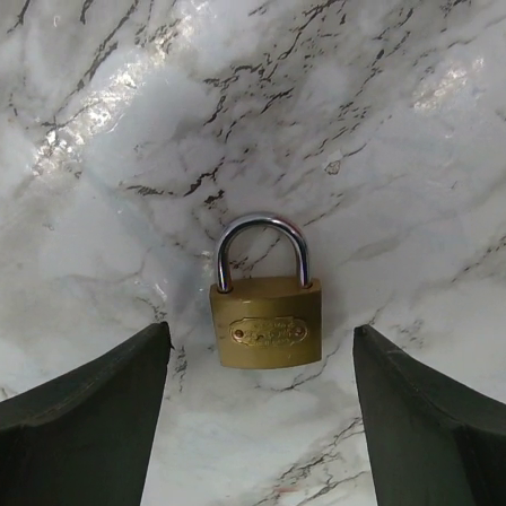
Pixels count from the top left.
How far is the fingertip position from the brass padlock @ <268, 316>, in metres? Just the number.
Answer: 0.006
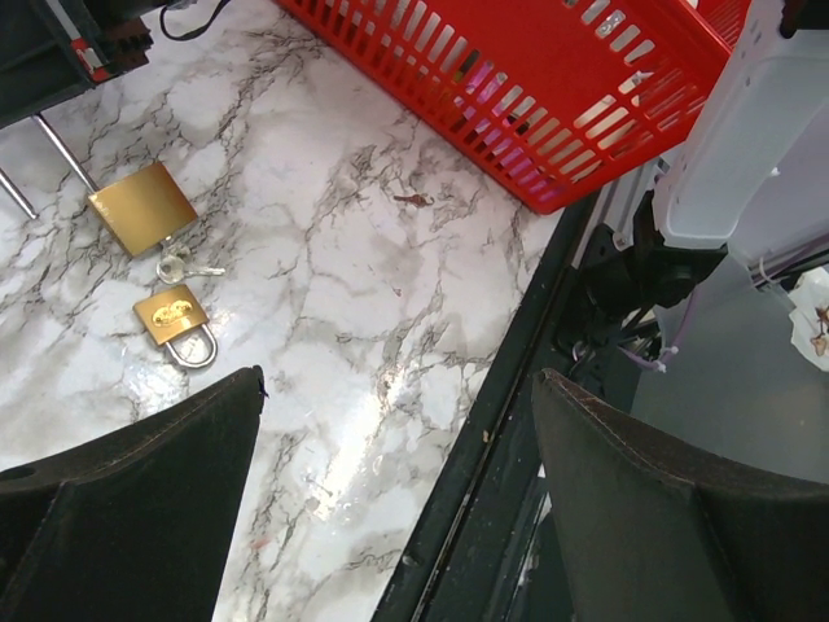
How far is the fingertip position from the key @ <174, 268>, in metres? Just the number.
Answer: 0.271
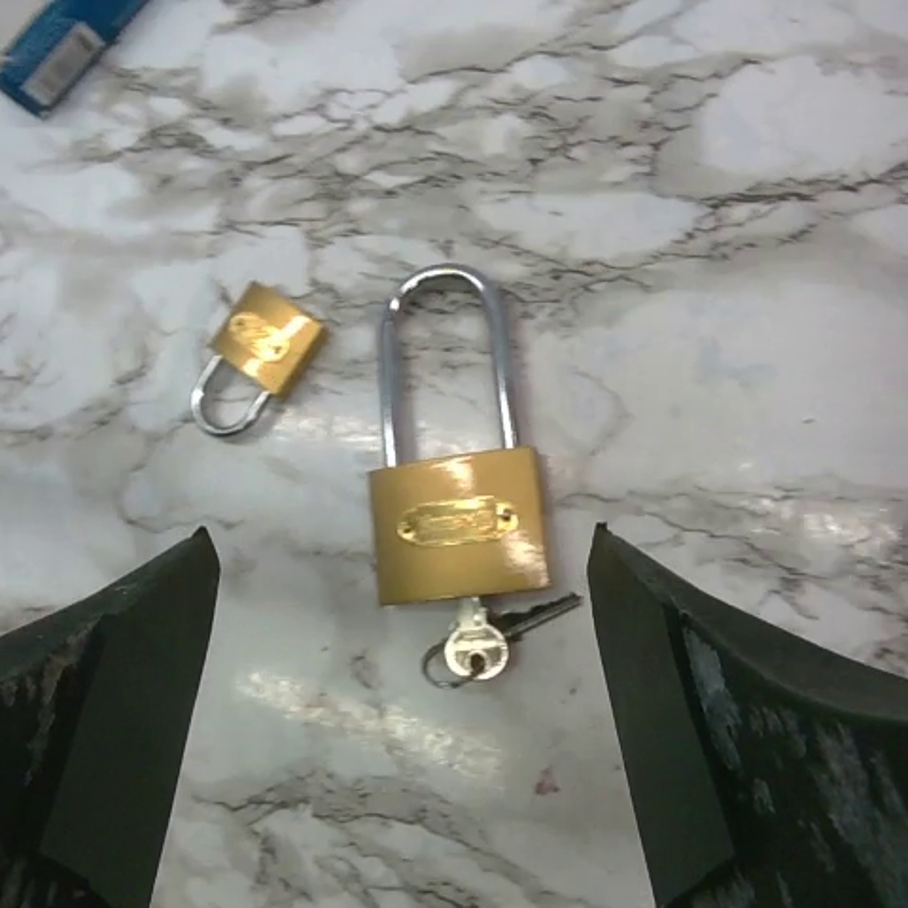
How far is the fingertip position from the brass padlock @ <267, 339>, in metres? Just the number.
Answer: 0.146
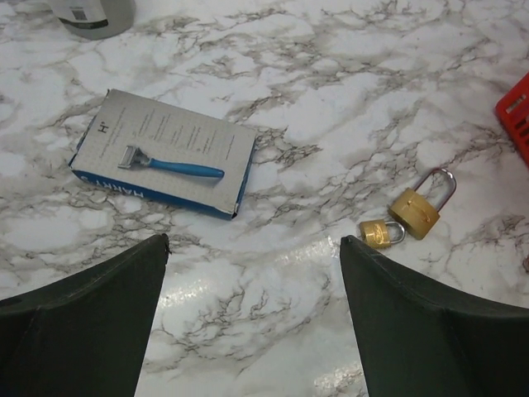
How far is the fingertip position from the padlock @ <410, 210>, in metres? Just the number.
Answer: 0.329
